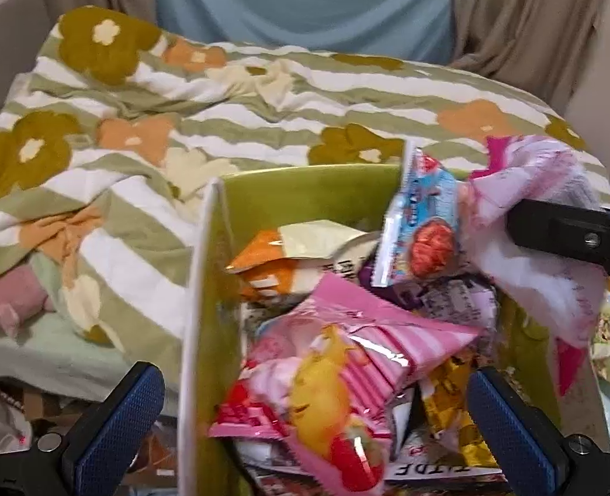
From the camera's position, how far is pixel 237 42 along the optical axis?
1.130 m

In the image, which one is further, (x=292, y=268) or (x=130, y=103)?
(x=130, y=103)

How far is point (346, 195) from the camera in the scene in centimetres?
28.5

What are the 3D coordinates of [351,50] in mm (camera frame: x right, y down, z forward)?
(183, -814, 1308)

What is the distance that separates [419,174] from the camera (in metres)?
0.245

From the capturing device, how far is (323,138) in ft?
2.516

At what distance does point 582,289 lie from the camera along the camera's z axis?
0.344 ft

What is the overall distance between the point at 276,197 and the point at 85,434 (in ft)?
0.750

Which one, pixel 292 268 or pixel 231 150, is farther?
pixel 231 150

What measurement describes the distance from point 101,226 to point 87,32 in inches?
22.96

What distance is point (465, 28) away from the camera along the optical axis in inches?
40.90

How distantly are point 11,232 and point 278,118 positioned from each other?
631 millimetres

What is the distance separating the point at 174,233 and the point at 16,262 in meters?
0.298

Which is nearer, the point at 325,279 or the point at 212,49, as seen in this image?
the point at 325,279

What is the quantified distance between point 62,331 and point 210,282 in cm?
46.8

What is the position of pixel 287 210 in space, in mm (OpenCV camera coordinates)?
(-14, -30, 287)

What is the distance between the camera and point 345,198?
0.944 ft

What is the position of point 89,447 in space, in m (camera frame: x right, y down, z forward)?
(-0.050, 0.044, 0.061)

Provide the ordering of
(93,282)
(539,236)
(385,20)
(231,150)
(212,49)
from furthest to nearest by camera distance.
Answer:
1. (385,20)
2. (212,49)
3. (231,150)
4. (93,282)
5. (539,236)

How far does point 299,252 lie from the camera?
23.3 centimetres

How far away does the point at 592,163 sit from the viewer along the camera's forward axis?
83.0 centimetres

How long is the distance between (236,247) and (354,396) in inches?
6.93

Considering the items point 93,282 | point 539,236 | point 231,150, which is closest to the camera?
point 539,236
